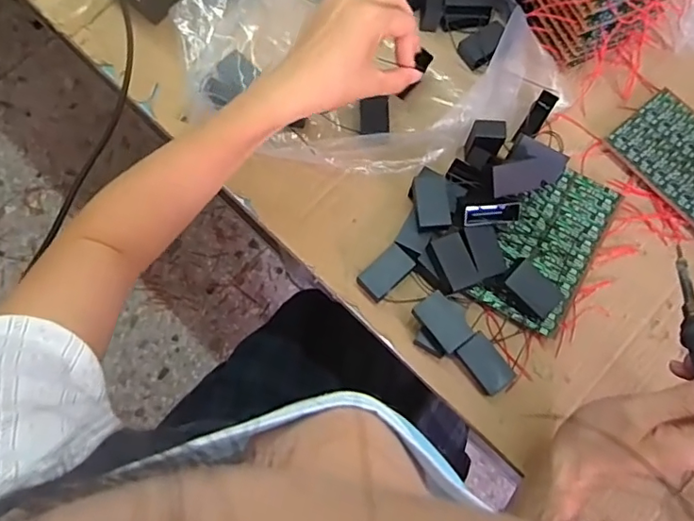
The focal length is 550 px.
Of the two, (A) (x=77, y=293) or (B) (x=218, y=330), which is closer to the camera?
(A) (x=77, y=293)

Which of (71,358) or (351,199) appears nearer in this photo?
(71,358)

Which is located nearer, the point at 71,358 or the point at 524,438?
the point at 71,358

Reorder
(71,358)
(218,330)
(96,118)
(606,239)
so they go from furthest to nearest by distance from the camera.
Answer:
(96,118)
(218,330)
(606,239)
(71,358)

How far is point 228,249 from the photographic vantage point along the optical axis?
129.9 cm

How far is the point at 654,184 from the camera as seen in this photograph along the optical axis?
0.521 meters

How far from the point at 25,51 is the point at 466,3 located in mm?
1319

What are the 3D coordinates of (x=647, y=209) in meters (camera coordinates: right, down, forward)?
(0.285, -0.049, 0.518)

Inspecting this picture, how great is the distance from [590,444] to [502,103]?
31.4 cm

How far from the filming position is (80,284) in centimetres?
39.2

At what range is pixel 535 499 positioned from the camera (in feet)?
1.388

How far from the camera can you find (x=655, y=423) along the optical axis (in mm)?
370

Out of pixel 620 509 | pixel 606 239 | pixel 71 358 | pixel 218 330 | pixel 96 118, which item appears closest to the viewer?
pixel 71 358

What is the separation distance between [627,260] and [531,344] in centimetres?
12.4

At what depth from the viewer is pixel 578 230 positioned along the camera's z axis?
1.655 feet

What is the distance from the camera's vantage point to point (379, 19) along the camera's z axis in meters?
0.417

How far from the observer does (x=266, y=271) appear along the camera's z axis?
1.279m

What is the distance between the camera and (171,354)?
1.217 meters

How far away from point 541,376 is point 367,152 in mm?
260

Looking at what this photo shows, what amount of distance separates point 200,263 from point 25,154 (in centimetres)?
54.1

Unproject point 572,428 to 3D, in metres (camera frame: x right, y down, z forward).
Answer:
(0.170, 0.126, 0.411)

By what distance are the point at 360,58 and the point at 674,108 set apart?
1.100 ft

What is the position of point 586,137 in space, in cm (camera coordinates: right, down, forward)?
(23.9, -12.3, 54.7)
